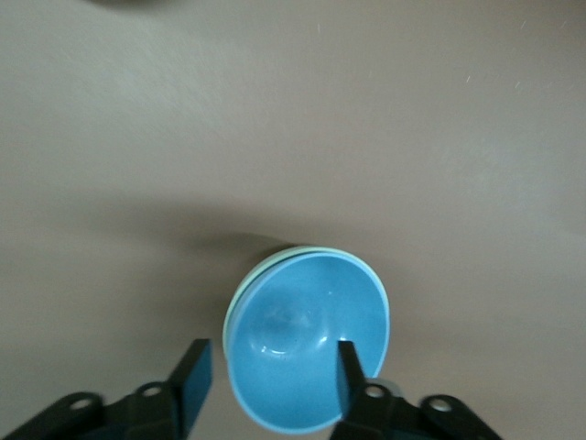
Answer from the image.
- Can you tell how far pixel <4, 203> is from the camera? Measure in m.
- 0.250 m
- how far the green bowl at <228, 316> from pixel <4, 203>
Measure in m.
- 0.179 m
- Which object, pixel <70, 411> or pixel <80, 279>, has more distance to the camera?
- pixel <80, 279>
- In three-dimensional space, how far apart are pixel <161, 151> and pixel <278, 42>? Measure in m.
- 0.123 m
